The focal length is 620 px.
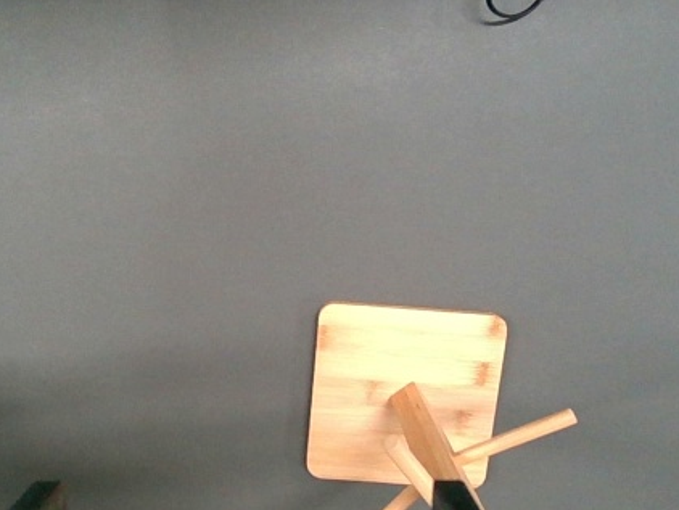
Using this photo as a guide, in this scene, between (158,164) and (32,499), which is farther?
(158,164)

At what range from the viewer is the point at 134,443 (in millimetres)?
549

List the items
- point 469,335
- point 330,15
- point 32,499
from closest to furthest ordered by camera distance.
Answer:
point 32,499 → point 330,15 → point 469,335

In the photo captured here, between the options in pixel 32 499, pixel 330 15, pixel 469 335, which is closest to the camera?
pixel 32 499

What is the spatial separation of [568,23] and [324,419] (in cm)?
38.7

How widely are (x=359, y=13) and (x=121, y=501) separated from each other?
1.577 feet

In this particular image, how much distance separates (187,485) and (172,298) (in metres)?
0.178

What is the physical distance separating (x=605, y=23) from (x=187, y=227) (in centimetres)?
38.1

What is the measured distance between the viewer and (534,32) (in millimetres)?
528

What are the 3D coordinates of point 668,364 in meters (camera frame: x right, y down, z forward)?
(0.290, 0.098, 0.576)

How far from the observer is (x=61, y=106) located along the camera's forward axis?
505 mm

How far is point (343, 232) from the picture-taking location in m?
0.538

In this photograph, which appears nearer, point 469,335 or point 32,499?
point 32,499

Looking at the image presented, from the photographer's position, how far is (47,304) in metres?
0.526

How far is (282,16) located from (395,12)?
0.298 ft

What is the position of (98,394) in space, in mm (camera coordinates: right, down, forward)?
(-218, 127, 541)

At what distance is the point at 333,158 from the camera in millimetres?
528

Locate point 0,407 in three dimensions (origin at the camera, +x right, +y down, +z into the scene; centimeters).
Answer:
(-31.0, 14.0, 53.5)

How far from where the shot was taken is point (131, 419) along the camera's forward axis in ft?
1.792

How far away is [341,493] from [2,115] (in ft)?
1.472

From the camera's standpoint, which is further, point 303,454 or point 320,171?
point 303,454

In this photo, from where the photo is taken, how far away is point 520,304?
55.8 cm

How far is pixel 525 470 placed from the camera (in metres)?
0.580
